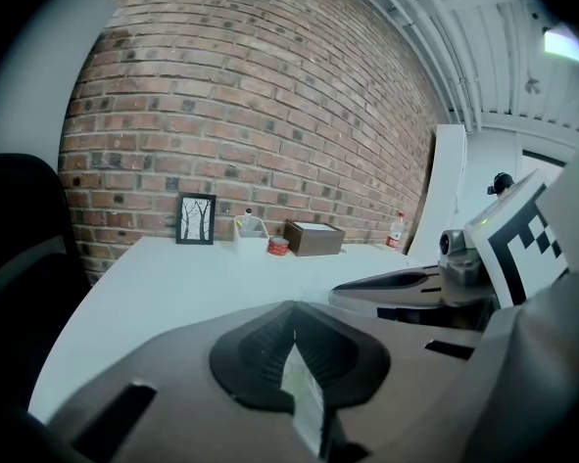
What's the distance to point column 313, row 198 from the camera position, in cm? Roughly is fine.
The depth is 57 centimeters.
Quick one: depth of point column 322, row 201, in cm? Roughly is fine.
I'd say 60 centimeters.
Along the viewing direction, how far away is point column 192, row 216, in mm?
Its depth is about 390 millimeters.
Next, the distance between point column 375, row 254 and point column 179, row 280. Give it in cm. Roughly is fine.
About 76 centimeters, straight-line.
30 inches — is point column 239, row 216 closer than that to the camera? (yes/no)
yes
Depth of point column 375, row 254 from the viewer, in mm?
654 millimeters from the camera.
